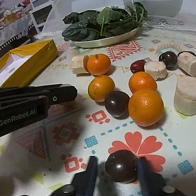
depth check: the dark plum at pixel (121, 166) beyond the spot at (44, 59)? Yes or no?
No.

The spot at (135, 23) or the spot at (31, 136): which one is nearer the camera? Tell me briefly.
The spot at (31, 136) is closer to the camera.

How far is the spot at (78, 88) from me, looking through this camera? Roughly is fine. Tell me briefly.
228 mm or so.

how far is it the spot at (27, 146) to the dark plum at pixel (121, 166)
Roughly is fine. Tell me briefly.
Roughly 131 mm.

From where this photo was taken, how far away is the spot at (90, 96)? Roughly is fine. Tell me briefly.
Approximately 177 mm.

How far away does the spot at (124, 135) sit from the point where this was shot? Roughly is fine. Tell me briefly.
I'd estimate 149 mm.

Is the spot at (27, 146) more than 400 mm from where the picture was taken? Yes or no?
No.

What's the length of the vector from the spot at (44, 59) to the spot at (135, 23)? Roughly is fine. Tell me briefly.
I'd say 213 mm.

